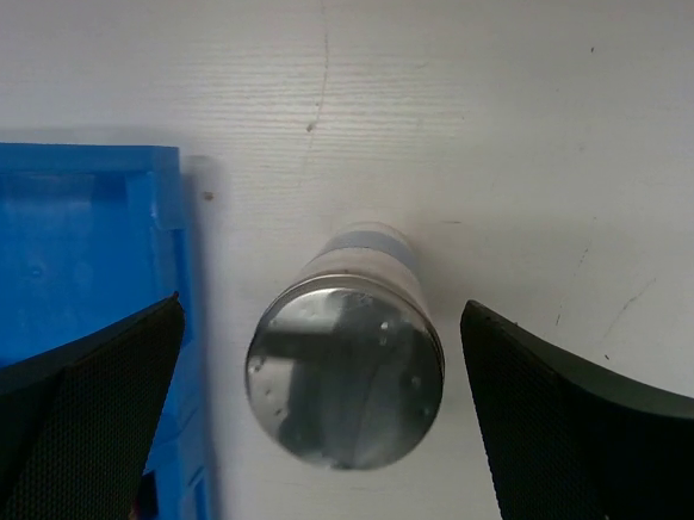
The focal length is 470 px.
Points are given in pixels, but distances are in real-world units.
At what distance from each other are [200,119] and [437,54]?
13.9 cm

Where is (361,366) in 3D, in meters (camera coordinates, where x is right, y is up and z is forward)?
(0.004, -0.030, 0.132)

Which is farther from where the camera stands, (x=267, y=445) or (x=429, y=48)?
(x=267, y=445)

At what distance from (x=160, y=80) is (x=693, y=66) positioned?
0.292 m

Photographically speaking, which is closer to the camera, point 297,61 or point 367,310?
point 367,310

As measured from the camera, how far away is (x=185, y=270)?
259mm

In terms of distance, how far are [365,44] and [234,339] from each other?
0.192m

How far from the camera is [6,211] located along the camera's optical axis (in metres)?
0.291

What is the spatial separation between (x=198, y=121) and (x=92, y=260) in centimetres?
11.3

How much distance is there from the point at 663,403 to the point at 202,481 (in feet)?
0.905

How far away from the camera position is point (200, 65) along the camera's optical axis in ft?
0.871

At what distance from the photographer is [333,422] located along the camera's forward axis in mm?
136

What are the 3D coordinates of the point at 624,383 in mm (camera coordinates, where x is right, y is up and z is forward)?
(50, -22, 85)

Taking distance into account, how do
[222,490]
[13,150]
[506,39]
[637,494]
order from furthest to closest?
[222,490]
[506,39]
[13,150]
[637,494]

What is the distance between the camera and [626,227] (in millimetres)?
263

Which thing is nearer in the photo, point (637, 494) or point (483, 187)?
point (637, 494)

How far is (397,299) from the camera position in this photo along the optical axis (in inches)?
5.21

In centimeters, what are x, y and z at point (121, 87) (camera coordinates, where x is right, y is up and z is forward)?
(-13.4, 10.2, 27.2)

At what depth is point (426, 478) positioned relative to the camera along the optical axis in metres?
0.303

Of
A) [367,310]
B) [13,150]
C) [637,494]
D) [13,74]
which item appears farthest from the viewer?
[13,74]

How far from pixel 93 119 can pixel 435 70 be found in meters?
0.204

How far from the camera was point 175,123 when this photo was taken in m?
0.273

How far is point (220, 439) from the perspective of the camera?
1.020ft
